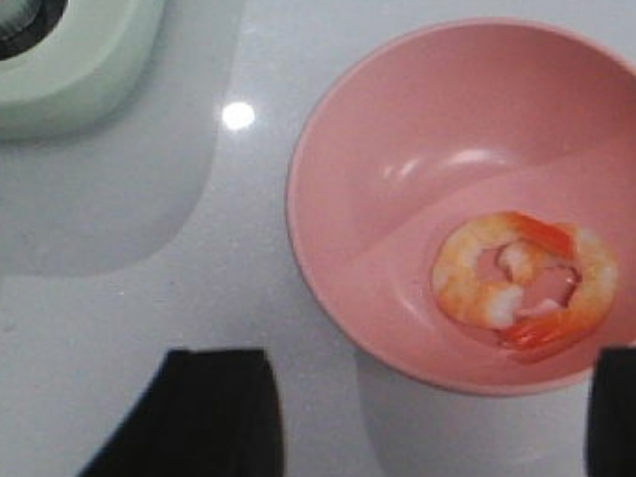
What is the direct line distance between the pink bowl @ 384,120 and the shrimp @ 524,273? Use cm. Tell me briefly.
The actual distance between the pink bowl @ 384,120 and the shrimp @ 524,273 is close to 7.5 centimetres.
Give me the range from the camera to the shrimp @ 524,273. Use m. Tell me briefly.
The shrimp @ 524,273 lies at roughly 0.318 metres from the camera.
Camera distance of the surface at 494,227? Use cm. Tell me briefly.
Measured from the camera, the surface at 494,227 is 32.8 centimetres away.
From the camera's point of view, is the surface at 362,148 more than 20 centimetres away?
Yes.
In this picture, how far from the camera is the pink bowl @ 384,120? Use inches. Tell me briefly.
The pink bowl @ 384,120 has a depth from the camera of 12.9 inches.
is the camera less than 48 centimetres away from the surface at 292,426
Yes.
